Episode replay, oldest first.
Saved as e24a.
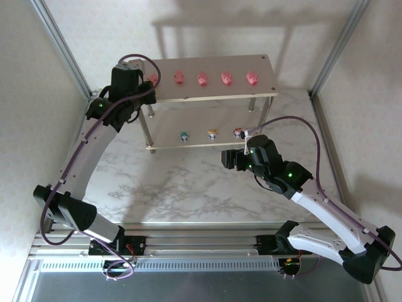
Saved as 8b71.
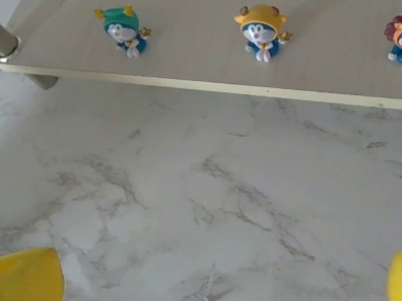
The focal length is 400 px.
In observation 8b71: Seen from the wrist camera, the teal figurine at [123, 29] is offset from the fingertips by 8.4 cm to the left.
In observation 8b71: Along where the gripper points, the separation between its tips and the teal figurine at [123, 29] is 25.7 cm.
